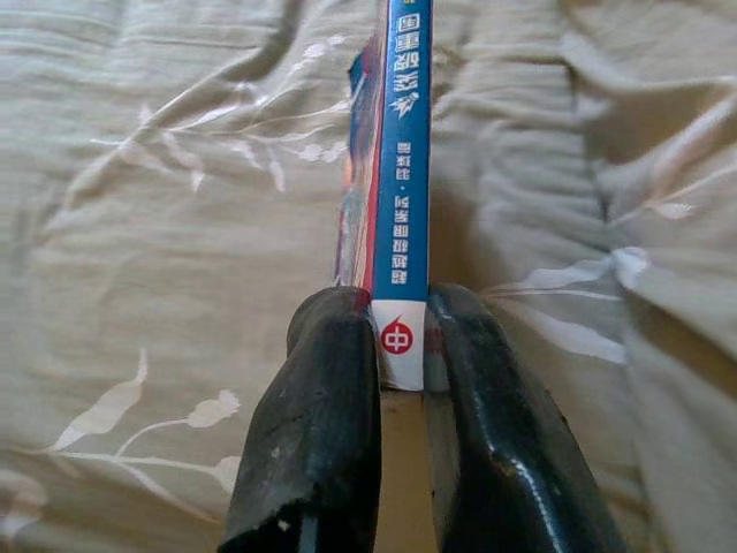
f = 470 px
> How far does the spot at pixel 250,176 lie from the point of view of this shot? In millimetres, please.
It's about 316mm away.
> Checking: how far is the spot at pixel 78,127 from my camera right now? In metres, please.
I'd say 0.338m.
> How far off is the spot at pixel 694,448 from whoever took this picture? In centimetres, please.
It's roughly 19.9cm from the lens.
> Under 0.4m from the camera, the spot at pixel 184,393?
yes
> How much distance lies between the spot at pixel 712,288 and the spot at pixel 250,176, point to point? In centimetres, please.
~26.8cm
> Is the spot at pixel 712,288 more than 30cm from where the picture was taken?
no
